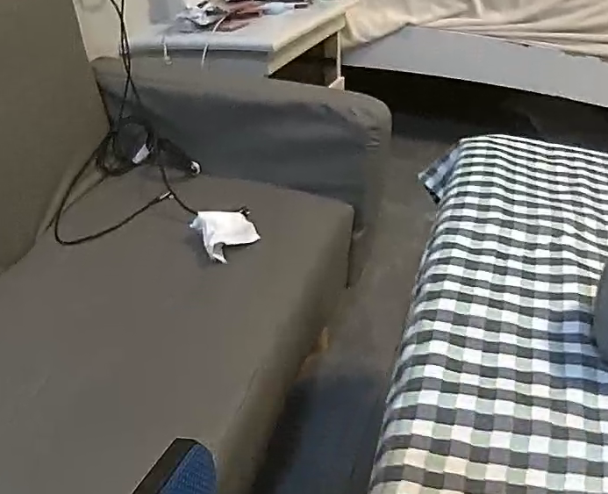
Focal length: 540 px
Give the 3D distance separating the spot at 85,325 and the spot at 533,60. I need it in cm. 125 centimeters
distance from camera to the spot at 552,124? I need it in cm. 168 centimeters
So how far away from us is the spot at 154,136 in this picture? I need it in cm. 92 centimeters
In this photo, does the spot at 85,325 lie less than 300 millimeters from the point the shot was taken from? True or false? false
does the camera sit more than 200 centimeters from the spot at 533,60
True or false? false
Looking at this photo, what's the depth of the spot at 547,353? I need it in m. 0.29 meters
